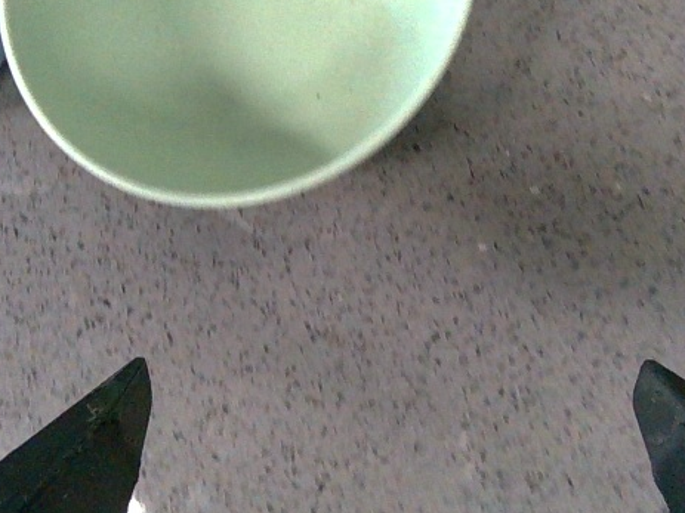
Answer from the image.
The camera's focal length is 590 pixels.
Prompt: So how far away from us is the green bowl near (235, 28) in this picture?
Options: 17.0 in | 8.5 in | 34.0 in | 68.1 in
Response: 8.5 in

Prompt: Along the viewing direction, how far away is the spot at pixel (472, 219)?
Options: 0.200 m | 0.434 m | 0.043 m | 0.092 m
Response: 0.200 m

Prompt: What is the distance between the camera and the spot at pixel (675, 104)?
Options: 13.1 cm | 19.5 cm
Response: 19.5 cm

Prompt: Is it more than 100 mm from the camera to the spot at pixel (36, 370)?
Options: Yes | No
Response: Yes

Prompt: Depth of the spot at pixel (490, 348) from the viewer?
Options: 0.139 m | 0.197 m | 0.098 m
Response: 0.197 m

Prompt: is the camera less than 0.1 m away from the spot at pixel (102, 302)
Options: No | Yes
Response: No

